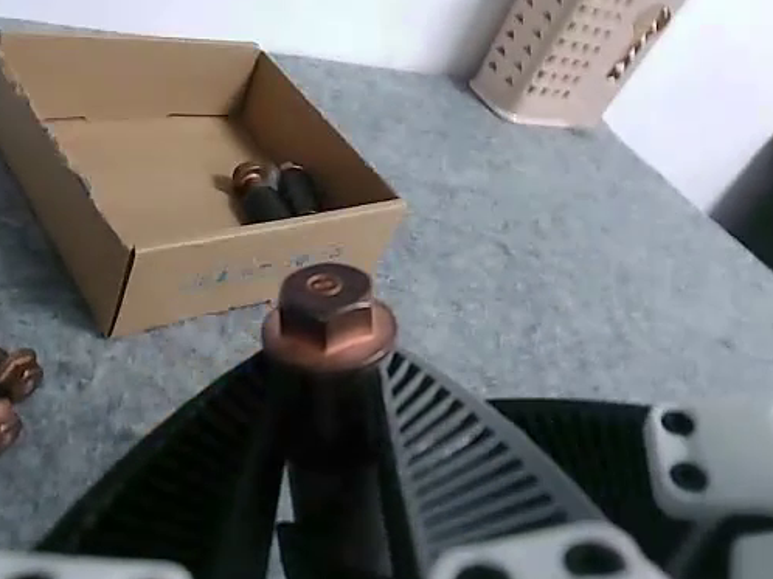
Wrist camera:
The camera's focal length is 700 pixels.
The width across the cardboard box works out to 168 millimetres.
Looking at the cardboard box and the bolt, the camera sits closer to the bolt.
